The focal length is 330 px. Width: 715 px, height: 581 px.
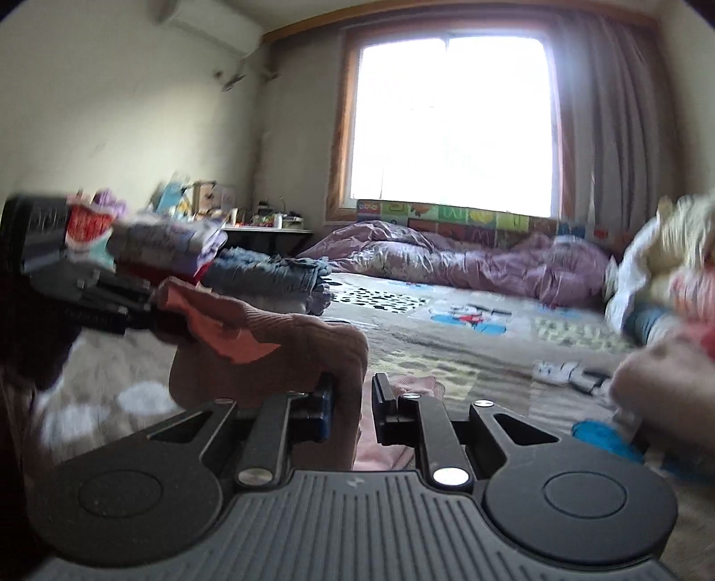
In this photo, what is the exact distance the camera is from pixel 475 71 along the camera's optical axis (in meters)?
1.640

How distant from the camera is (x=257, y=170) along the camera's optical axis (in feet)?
7.977

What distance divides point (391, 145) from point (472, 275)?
1.087 meters

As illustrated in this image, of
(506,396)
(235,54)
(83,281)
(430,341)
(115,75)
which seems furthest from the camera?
(235,54)

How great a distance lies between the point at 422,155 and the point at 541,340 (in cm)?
159.1

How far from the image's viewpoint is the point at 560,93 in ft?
4.499

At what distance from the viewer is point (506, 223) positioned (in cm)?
163.3

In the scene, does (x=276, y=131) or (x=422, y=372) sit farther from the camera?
(x=276, y=131)

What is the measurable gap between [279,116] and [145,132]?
42.76 inches

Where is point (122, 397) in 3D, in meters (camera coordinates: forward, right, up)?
(0.279, -0.244, -0.102)

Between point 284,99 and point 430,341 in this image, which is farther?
point 284,99

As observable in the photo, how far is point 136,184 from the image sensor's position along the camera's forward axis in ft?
5.224

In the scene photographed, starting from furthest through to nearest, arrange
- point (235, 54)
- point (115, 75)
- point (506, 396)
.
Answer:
point (235, 54) > point (115, 75) > point (506, 396)

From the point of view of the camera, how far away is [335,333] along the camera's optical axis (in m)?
0.133

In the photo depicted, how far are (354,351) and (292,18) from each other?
2859 mm

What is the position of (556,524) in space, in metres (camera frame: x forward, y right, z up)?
(0.039, 0.035, -0.038)

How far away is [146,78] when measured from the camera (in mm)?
1418

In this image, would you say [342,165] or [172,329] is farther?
[342,165]

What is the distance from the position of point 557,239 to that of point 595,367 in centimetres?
115.9

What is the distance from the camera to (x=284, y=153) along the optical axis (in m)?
2.296

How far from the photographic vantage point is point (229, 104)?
206.1 centimetres

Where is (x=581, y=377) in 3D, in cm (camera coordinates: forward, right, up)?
(43.3, 36.6, -12.2)

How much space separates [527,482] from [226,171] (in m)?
2.566
